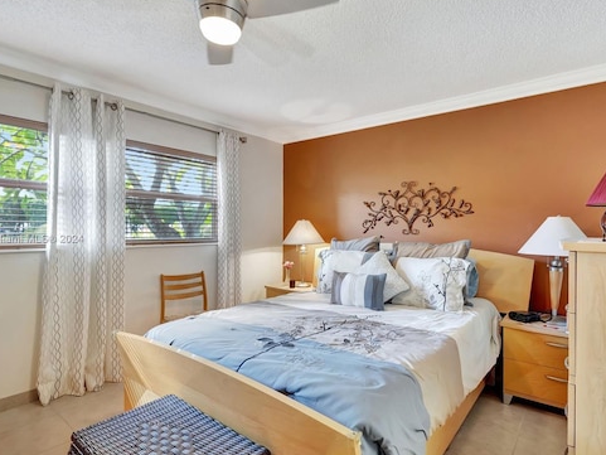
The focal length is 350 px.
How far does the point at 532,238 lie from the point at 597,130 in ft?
3.26

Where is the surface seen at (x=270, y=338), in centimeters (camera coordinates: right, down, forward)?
(-17, 58, 182)

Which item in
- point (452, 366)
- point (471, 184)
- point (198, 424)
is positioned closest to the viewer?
point (198, 424)

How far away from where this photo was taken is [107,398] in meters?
2.67

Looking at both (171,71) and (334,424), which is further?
(171,71)

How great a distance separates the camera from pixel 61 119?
2759 mm

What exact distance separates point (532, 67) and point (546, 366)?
2116 mm

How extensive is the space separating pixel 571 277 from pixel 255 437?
132 cm

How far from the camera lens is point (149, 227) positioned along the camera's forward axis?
130 inches

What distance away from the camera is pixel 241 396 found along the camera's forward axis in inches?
51.4

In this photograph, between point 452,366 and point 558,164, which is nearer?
point 452,366

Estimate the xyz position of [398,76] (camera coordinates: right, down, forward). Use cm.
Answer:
(75, -116, 270)

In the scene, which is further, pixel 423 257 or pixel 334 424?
pixel 423 257

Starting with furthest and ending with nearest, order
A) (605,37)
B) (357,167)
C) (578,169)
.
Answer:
1. (357,167)
2. (578,169)
3. (605,37)

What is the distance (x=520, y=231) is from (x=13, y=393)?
403cm

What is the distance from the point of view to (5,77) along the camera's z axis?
258 cm

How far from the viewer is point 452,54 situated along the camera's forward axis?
234 cm

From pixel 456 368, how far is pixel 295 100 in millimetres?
2565

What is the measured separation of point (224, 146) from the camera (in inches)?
148

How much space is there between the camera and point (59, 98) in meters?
2.74

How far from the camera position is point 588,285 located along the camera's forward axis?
117cm

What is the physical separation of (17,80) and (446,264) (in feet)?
10.9

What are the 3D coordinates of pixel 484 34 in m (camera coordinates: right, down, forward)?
(1.11, -1.17, 2.09)
